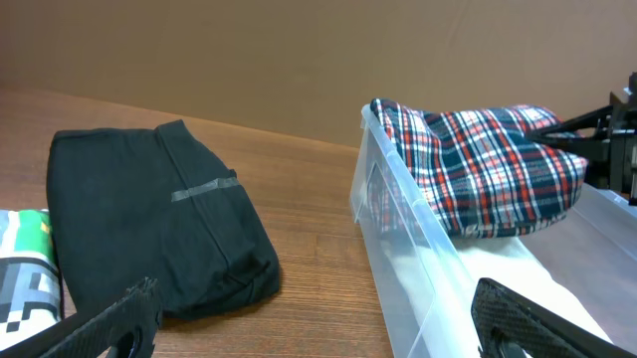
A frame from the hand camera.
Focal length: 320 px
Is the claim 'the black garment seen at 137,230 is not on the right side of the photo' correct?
Yes.
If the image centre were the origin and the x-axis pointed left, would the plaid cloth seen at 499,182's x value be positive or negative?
Negative.
